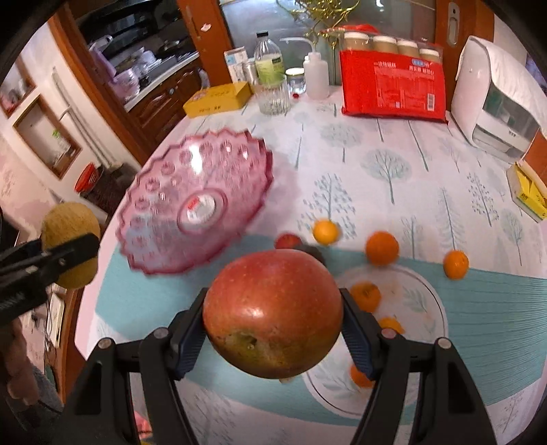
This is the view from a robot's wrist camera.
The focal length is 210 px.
(1) At which pixel can you see the white plate, and how far away, in centimetres?
Solution: (427,298), 21.6 cm
(2) Camera distance of pixel (403,146)? I need it in centimetres.
Solution: approximately 33.7 cm
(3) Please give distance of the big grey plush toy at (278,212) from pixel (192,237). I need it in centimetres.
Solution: not visible
(4) Find the distance between pixel (308,406) and the camera. I need it in centimetres.
Solution: approximately 18.8 cm
(5) distance camera the bowl at (164,212)
I need it in centimetres.
Solution: approximately 34.8 cm
